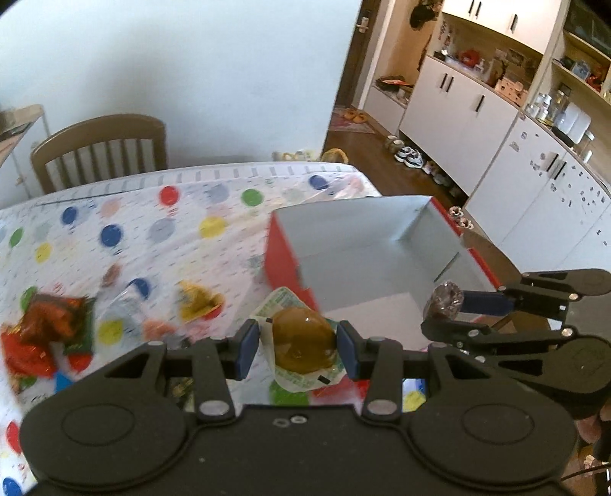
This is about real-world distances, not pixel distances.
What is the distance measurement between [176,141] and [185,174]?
684 millimetres

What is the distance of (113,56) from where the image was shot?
2.089ft

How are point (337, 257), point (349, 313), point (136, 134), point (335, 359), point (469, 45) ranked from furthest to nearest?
point (469, 45)
point (136, 134)
point (337, 257)
point (349, 313)
point (335, 359)

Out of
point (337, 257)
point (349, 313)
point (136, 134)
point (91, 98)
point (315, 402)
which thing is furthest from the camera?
point (91, 98)

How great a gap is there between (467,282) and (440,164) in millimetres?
1942

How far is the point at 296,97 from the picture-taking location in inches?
41.97

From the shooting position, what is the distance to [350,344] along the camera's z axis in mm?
116

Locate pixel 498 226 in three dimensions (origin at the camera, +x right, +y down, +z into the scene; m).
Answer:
(1.319, -0.224, 1.555)

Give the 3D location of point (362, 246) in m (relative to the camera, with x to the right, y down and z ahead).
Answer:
(0.101, -0.022, 0.457)

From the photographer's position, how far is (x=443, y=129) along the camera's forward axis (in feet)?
5.938

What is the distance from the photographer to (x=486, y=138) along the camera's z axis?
1.481 metres

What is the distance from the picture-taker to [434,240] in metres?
0.427

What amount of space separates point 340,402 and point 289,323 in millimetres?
206

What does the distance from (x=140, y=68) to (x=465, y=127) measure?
6.470ft

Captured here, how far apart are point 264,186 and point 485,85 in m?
1.900

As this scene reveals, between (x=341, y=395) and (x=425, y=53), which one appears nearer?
(x=341, y=395)

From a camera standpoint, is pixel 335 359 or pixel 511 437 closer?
pixel 511 437

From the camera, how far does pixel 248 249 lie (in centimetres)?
41.6

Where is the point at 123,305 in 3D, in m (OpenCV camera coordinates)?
(-0.220, 0.057, 0.302)

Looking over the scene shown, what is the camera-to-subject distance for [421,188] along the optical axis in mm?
2026

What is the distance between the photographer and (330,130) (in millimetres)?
2340

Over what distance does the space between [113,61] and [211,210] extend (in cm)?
82.4

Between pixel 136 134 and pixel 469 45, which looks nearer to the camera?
pixel 136 134
